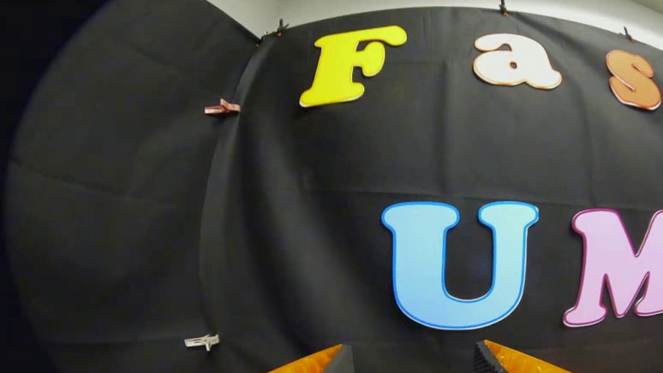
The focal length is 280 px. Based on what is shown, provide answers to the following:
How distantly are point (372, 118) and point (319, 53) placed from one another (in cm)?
35.7

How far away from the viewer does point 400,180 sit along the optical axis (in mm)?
569

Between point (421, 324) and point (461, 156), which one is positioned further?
point (461, 156)

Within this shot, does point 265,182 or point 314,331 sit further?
point 265,182

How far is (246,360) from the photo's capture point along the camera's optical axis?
1.961 feet

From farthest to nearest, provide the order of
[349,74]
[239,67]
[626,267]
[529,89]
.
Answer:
[239,67] > [349,74] > [529,89] > [626,267]

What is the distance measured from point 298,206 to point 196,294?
15.85 inches

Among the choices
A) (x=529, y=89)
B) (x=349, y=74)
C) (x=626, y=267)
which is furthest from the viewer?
(x=349, y=74)

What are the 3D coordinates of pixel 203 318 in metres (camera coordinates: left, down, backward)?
(0.386, 0.386, -0.626)

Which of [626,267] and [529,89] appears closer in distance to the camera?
[626,267]

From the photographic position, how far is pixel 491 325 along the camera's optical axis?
41.0 cm

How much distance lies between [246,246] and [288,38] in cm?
79.4

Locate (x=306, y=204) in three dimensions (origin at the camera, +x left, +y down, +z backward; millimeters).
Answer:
(60, 48, -642)

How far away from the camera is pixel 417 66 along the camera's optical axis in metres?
0.631

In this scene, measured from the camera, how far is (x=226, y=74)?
0.802 meters

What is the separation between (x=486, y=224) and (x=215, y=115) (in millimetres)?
810

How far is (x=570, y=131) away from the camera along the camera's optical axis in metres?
0.440

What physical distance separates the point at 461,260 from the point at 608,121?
0.554 m

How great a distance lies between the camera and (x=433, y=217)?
0.521 m

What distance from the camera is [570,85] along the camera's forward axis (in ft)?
1.503

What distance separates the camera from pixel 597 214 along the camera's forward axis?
0.367 meters

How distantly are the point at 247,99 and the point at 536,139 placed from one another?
2.672 ft

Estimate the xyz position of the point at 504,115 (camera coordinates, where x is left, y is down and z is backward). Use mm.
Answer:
(-376, -198, -513)
